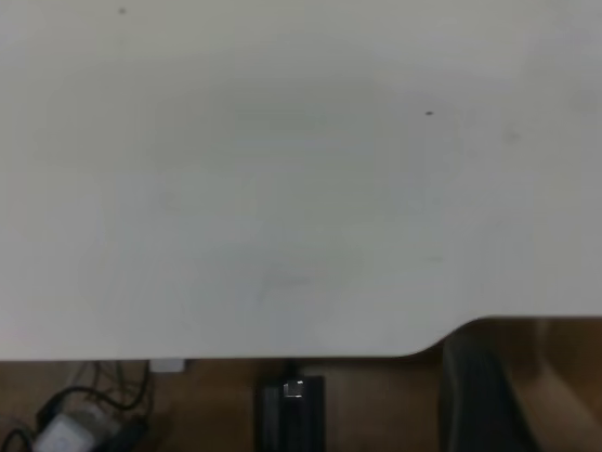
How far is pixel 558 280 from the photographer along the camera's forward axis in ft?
1.401

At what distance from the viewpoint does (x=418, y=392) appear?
112.0 centimetres

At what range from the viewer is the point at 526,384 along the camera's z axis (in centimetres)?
114.4

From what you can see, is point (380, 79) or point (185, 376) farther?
point (185, 376)

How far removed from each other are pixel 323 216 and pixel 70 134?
170 mm

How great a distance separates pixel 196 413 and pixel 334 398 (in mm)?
230

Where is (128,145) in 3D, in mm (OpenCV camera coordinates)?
(-112, -52, 433)

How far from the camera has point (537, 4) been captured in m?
0.465

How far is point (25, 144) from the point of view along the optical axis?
430 millimetres

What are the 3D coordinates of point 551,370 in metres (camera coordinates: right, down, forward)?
(0.433, 0.250, 1.147)

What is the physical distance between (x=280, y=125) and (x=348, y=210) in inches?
2.86

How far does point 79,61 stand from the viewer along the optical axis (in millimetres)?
442

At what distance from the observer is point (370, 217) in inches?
16.94

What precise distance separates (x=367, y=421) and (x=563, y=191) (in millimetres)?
759

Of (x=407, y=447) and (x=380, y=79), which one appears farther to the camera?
(x=407, y=447)

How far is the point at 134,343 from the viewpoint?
1.338ft

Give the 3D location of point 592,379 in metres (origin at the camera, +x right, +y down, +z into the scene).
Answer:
(0.503, 0.266, 1.144)

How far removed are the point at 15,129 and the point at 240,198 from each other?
150 millimetres

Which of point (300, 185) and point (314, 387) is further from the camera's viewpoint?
point (314, 387)

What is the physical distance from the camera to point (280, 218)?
1.403ft

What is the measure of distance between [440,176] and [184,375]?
2.584 feet
